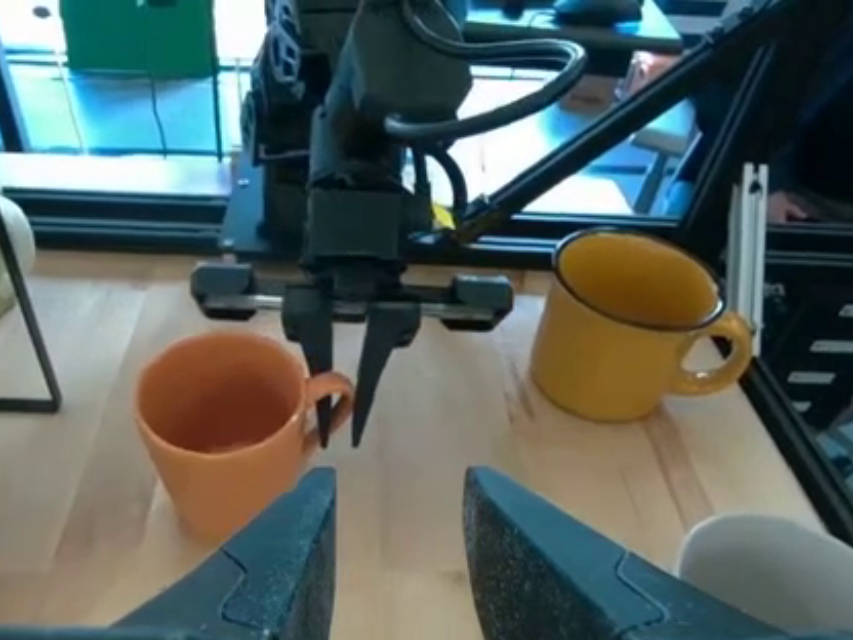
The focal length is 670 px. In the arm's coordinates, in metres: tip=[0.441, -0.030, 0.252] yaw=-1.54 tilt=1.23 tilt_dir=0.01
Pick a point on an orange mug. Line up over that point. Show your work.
Orange mug: pixel (224, 421)
Going straight down, the gripper lands: below the picture
Error right in the picture: about -0.069 m
Error up in the picture: about 0.225 m
Picture right, in the arm's axes = (cos(yaw), sin(yaw)) = (cos(-1.54), sin(-1.54)) = (0.031, -1.000)
Picture up, in the arm's axes = (-sin(yaw), cos(yaw)) = (1.000, 0.031)
Move = error right * picture right + error up * picture up = -0.069 * (0.031, -1.000) + 0.225 * (1.000, 0.031) = (0.223, 0.076) m
New position = tip + move = (0.441, -0.030) + (0.223, 0.076) = (0.664, 0.046) m
Distance to move = sqrt(0.223^2 + 0.076^2) = 0.236 m
Lined up to begin with (within 0.02 m)? 0.236 >= 0.02, so no
